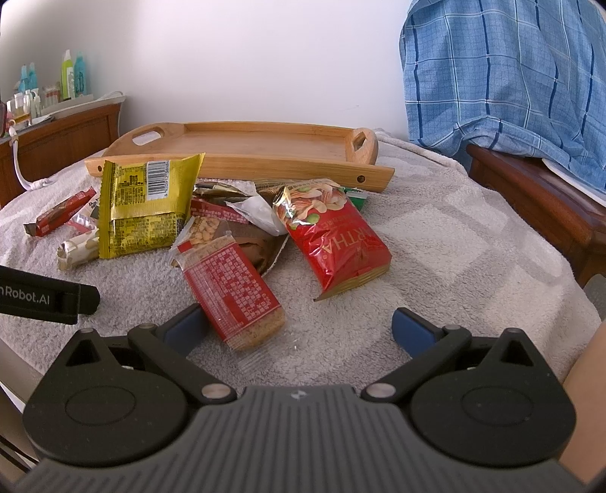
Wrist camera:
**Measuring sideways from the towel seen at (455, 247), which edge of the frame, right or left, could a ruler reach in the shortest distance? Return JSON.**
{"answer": "right"}

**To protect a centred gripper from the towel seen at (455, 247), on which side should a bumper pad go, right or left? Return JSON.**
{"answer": "right"}

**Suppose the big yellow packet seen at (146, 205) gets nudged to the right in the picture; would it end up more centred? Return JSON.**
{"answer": "yes"}

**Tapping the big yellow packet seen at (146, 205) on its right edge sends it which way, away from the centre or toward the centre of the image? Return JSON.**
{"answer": "away from the centre"}

